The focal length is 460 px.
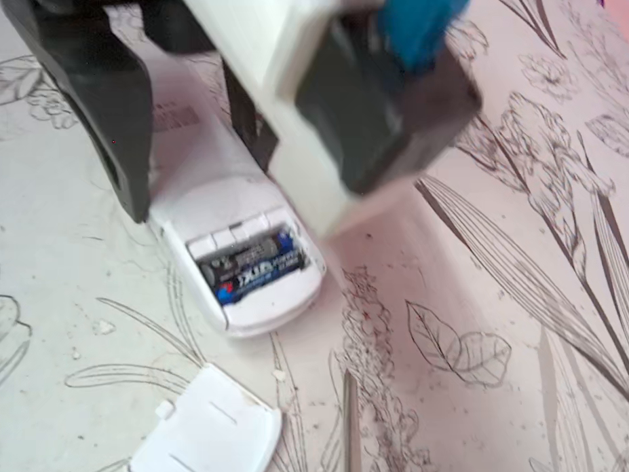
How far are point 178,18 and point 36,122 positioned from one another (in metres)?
0.13

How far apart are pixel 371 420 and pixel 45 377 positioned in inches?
5.26

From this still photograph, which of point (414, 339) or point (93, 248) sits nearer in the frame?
point (93, 248)

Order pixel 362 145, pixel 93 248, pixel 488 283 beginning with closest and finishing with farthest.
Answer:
pixel 362 145 → pixel 93 248 → pixel 488 283

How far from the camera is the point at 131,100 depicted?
14.5 centimetres

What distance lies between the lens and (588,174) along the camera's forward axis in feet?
1.15

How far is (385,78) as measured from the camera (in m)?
0.10

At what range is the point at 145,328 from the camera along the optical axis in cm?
20.0

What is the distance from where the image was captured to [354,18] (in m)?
0.10

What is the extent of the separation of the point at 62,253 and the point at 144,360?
0.187ft

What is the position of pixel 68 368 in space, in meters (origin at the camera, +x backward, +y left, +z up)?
(-0.184, 0.095, -0.049)

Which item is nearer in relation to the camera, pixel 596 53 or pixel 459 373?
pixel 459 373

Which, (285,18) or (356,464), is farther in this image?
(356,464)

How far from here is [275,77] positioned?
11.0 centimetres

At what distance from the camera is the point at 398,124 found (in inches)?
3.65

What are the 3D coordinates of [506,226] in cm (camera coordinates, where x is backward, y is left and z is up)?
(-29.4, -12.7, 0.5)

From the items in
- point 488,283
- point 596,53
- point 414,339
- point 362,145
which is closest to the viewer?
point 362,145

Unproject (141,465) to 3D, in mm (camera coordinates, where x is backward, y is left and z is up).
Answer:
(-172, 64, -81)

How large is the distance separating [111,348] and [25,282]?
4.3 centimetres

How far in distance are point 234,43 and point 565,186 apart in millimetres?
301

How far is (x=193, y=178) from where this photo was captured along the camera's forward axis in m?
0.20

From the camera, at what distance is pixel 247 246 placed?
196mm

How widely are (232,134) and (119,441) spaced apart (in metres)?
0.13
